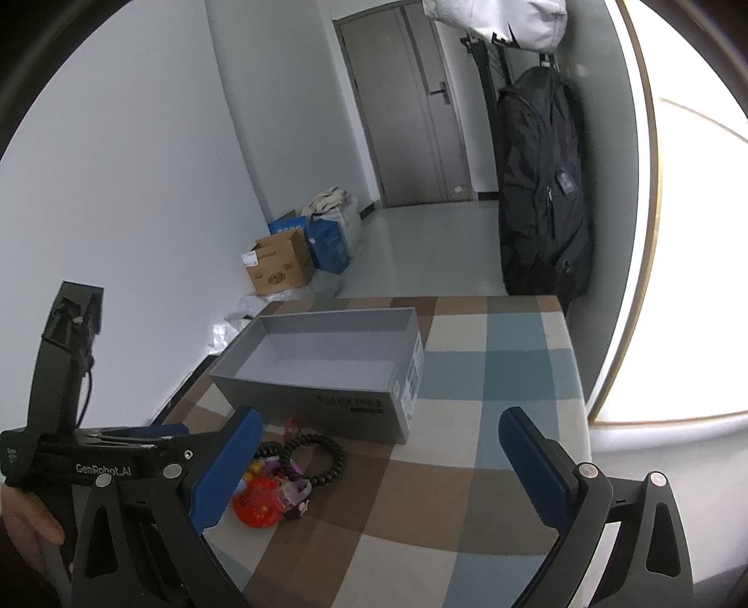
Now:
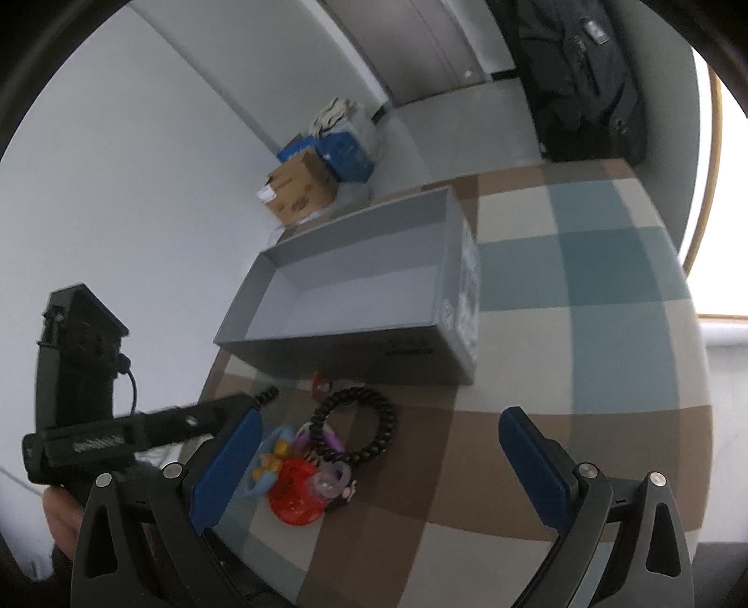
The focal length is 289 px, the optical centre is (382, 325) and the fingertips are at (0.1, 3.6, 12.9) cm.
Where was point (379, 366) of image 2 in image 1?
[338, 422]
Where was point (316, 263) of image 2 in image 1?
[301, 339]
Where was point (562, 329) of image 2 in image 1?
[474, 415]
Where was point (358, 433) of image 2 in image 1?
[315, 467]
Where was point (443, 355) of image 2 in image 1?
[390, 416]
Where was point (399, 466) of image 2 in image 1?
[345, 493]
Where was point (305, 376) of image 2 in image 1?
[275, 422]
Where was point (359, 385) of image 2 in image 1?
[320, 434]
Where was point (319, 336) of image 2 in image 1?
[299, 387]
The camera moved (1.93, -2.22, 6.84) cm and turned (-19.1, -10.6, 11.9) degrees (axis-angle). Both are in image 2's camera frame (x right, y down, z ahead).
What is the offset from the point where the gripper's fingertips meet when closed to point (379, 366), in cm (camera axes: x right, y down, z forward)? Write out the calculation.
In image 1: (338, 422)
Lens distortion: too large to triangulate
Depth ≈ 15.3 cm
Right of the camera = (x - centre x) · depth / focal length = (379 - 382) · 15.3 / 289 = -0.2 cm
Down from the camera = (y - centre y) · depth / focal length = (366 - 325) · 15.3 / 289 = 2.2 cm
From the fingertips = (right, down, depth) - fingertips = (-0.2, 2.2, 15.3) - (0.1, 3.6, 12.9) = (-0.3, -1.4, 2.4) cm
Between the fingers? no
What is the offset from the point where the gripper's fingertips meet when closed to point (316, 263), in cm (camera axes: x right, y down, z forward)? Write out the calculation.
In image 1: (301, 339)
Lens distortion: small
With the camera's turn undone = (301, 339) rotated by (19.1, 10.6, -11.9) degrees = (349, 253)
Disparity in x = 349 - 316 = 33 px
Pixels from centre = 349 - 382 = -33 px
Depth = (focal length · move right - pixels from centre · move ahead) / disparity = (289 · 1.93 - (-33) · 6.84) / 33 = (557.77 - (-225.72)) / 33 = 783.49 / 33 = 23.7 cm
Right of the camera ≈ -5.6 cm
Down from the camera ≈ -5.3 cm
From the fingertips = (right, down, depth) - fingertips = (-5.6, -5.3, 23.7) - (0.1, 3.6, 12.9) = (-5.7, -8.9, 10.8) cm
Between the fingers? no
